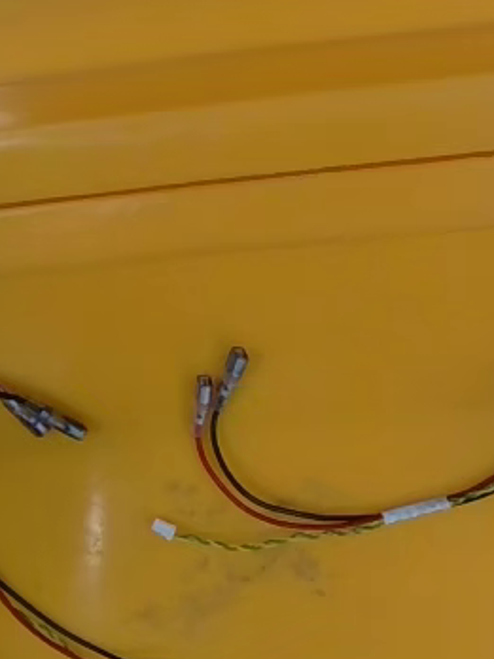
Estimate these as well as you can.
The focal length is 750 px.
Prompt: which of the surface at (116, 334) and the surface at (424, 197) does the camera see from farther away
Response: Farther: the surface at (116, 334)

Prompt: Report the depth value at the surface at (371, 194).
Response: About 0.153 m from the camera.

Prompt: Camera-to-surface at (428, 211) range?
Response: Maybe 0.154 m.

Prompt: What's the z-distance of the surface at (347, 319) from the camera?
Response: That's 0.233 m.

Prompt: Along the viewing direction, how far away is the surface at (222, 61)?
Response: I'd estimate 0.202 m.

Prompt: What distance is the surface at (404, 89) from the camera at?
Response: 0.146 m.

